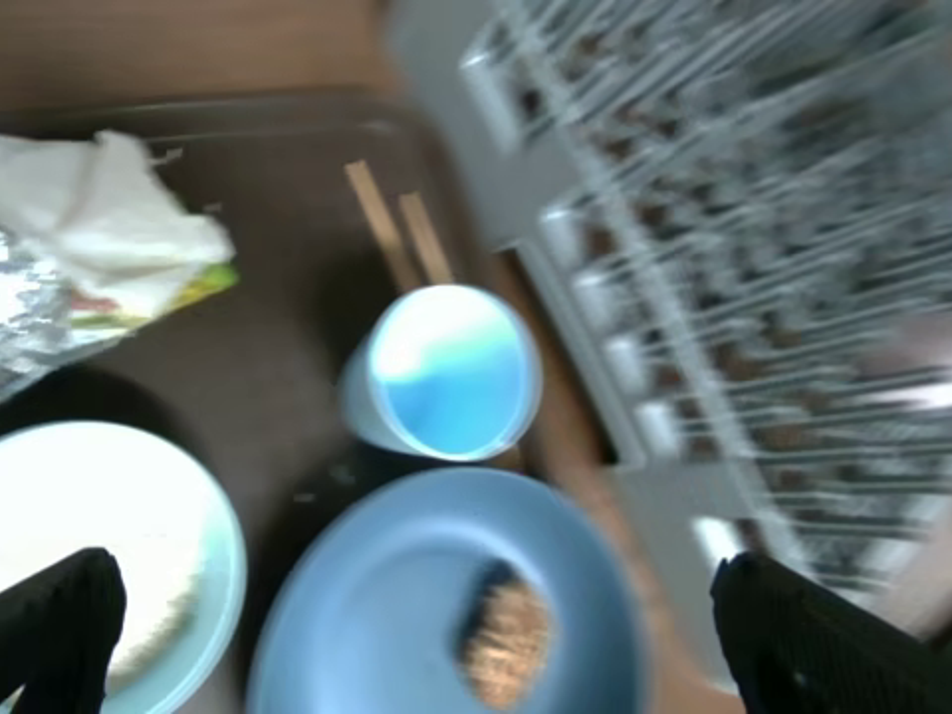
> If the jaws kept going straight ahead, would they pass within 3.6 cm of the small light-blue cup at pixel x=441, y=379? Reply YES or NO.
NO.
